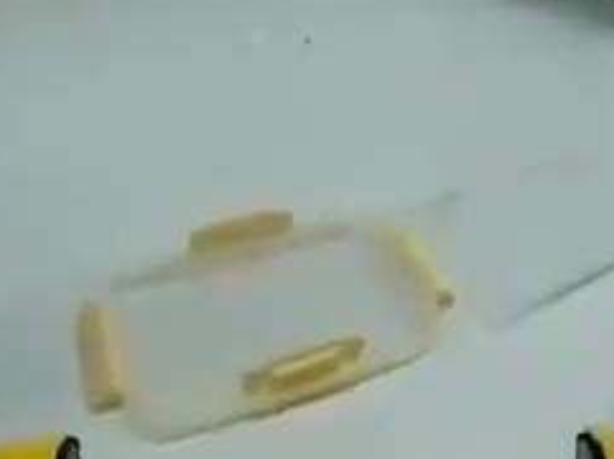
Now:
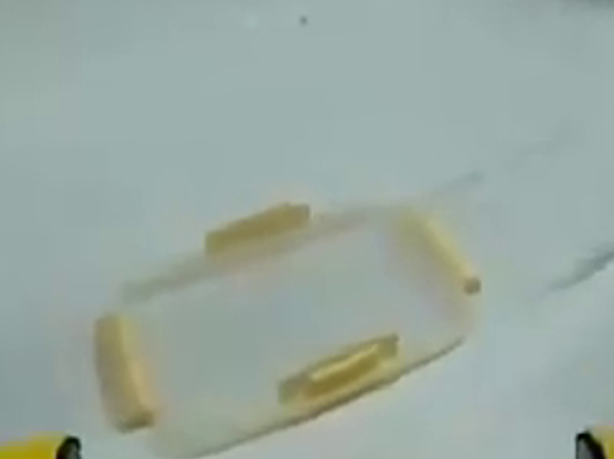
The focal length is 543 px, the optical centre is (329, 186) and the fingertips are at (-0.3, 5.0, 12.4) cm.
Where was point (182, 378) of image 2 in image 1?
[156, 367]
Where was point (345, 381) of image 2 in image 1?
[306, 379]
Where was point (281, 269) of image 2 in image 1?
[261, 272]
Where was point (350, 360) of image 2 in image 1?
[311, 360]
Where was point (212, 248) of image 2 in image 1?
[195, 248]
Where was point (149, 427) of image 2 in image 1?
[120, 409]
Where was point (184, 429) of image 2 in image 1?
[155, 415]
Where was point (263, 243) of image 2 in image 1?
[245, 247]
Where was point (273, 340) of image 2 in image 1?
[245, 337]
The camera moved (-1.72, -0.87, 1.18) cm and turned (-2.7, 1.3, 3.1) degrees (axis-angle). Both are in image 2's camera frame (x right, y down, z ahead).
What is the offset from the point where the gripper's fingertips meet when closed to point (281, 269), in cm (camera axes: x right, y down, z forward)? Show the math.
In image 1: (261, 272)
Lens distortion: small
Corrected for the turn = (261, 272) rotated by (2.7, -1.3, -3.1) degrees = (253, 250)
Shift in x = 253 - 281 = -28 px
Pixels from centre = 253 - 329 = -76 px
Depth = (focal length · move right - pixels from centre · move ahead) / shift = (543 · (-1.72) - (-76) · 1.18) / (-28) = (-933.96 - (-89.68)) / (-28) = -844.28 / (-28) = 30.2 cm
Right of the camera = (x - centre x) · depth / focal length = (281 - 329) · 30.2 / 543 = -2.7 cm
Down from the camera = (y - centre y) · depth / focal length = (269 - 186) · 30.2 / 543 = 4.6 cm
Offset = (right, down, depth) - fingertips = (-2.7, 4.6, 30.2) - (-0.3, 5.0, 12.4) = (-2.4, -0.4, 17.8) cm
Between the fingers? no
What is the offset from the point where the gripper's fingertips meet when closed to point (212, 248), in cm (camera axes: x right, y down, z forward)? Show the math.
In image 1: (195, 248)
Lens distortion: small
Corrected for the turn = (195, 248) rotated by (2.7, -1.3, -3.1) degrees = (185, 230)
Shift in x = 185 - 212 = -27 px
Pixels from centre = 185 - 329 = -144 px
Depth = (focal length · move right - pixels from centre · move ahead) / shift = (543 · (-1.72) - (-144) · 1.18) / (-27) = (-933.96 - (-169.92)) / (-27) = -764.04 / (-27) = 28.3 cm
Right of the camera = (x - centre x) · depth / focal length = (212 - 329) · 28.3 / 543 = -6.1 cm
Down from the camera = (y - centre y) · depth / focal length = (248 - 186) · 28.3 / 543 = 3.2 cm
Offset = (right, down, depth) - fingertips = (-6.1, 3.2, 28.3) - (-0.3, 5.0, 12.4) = (-5.8, -1.8, 15.9) cm
Between the fingers? no
